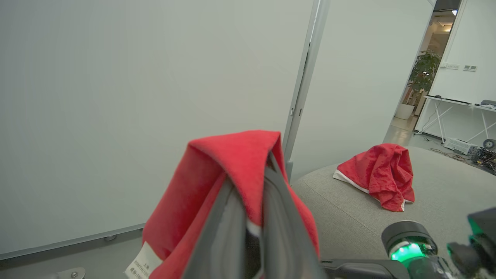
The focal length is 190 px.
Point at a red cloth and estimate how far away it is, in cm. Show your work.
Position in the image: (378, 171)
Opposite edges: (369, 194), (399, 145)
Apparent size = √((399 - 369)² + (194 - 145)²) = 57 px
True size ≈ 14.7 cm
Depth = focal length · true size / apparent size = 190 · 14.7 / 57 = 49.0 cm
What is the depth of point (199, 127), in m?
0.622
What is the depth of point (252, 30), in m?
0.594
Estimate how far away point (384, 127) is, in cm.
135.6
